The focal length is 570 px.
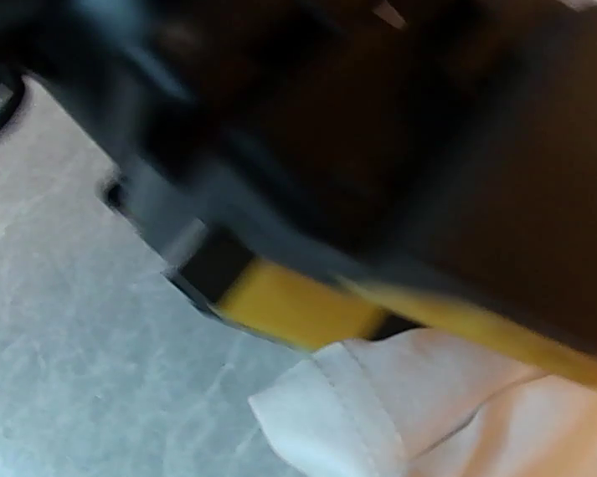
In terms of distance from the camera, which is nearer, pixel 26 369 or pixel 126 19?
pixel 126 19

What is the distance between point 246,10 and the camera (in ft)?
0.218

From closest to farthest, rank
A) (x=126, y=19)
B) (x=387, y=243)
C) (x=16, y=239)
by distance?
(x=387, y=243), (x=126, y=19), (x=16, y=239)

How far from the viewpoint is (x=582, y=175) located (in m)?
0.070

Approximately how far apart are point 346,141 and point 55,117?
203mm

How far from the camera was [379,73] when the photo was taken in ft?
0.220

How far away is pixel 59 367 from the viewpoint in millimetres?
173

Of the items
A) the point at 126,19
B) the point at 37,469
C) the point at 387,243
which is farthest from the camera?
the point at 37,469

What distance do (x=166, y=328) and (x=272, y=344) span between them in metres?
0.036

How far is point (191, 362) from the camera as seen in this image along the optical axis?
177mm

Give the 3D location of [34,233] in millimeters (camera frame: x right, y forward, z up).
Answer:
(-102, 198, 2)

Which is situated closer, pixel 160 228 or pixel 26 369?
pixel 160 228

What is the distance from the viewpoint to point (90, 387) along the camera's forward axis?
170 millimetres

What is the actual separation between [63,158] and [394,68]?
0.184 metres

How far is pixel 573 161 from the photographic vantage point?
0.070m

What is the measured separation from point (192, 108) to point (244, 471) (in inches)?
5.07

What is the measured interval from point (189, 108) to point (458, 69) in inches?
1.42

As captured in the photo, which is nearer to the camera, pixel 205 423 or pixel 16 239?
pixel 205 423

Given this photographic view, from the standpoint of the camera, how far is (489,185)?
6.3 cm

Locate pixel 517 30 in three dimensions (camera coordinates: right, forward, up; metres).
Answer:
(0.034, 0.079, 0.033)

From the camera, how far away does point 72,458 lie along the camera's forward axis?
0.158 metres

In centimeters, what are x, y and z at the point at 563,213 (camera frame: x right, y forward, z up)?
(3.4, 6.7, 0.3)

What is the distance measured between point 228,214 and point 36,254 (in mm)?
153
